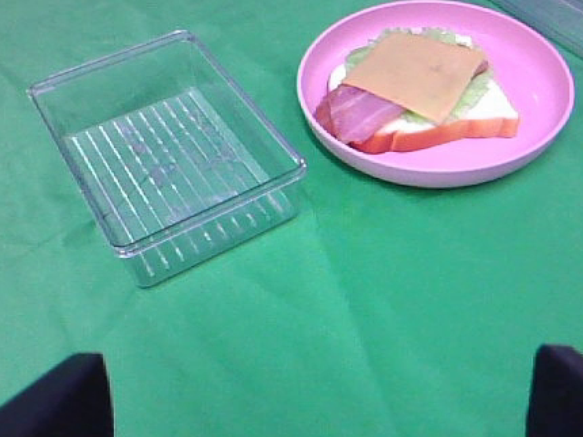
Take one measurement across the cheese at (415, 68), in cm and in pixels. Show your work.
True size: about 8.2 cm
Opposite edges: (371, 49), (462, 89)
Size in the image = sqrt((462 - 371)^2 + (89 - 49)^2) = 99 px
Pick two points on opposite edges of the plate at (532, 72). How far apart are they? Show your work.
True size: about 20.9 cm
Opposite edges: (297, 93), (574, 93)
Size in the image = 574 - 297 = 277 px
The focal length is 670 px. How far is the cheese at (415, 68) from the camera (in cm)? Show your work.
Distance from the camera = focal length * true size / size in the image = 670 * 8.2 / 99 = 55.5 cm
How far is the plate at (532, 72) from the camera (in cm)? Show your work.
Distance from the camera = focal length * true size / size in the image = 670 * 20.9 / 277 = 50.6 cm
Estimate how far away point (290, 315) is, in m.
0.420
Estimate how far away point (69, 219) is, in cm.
47.8
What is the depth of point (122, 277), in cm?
44.3
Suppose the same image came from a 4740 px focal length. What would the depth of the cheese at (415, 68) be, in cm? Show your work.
Distance from the camera = focal length * true size / size in the image = 4740 * 8.2 / 99 = 392.6 cm
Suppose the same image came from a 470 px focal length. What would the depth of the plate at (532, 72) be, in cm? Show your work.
Distance from the camera = focal length * true size / size in the image = 470 * 20.9 / 277 = 35.5 cm
